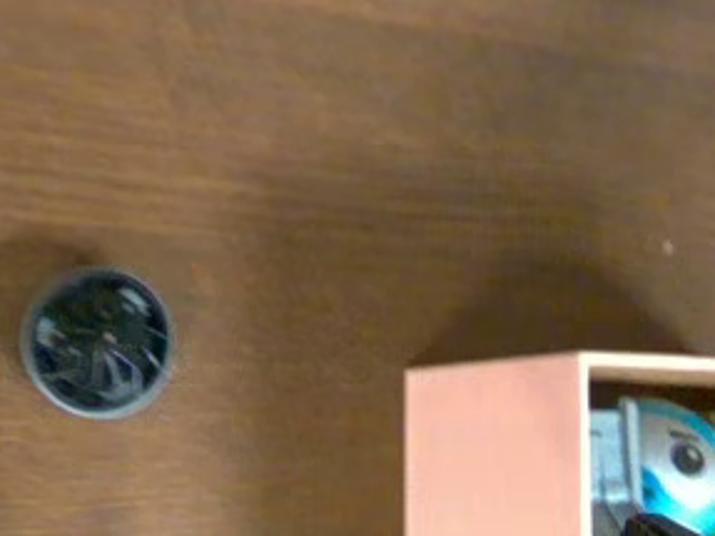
Query: Need depth of the spot at <98, 215> from the camera.
Result: Relative to the camera, the spot at <98, 215> sits at a depth of 300mm.
Query: what's the real distance the spot at <93, 524> to the spot at <195, 499>
Result: The spot at <93, 524> and the spot at <195, 499> sit about 39mm from each other.
Query: What's the distance to the spot at <93, 524> from the camera position?
Result: The spot at <93, 524> has a depth from the camera of 279mm.
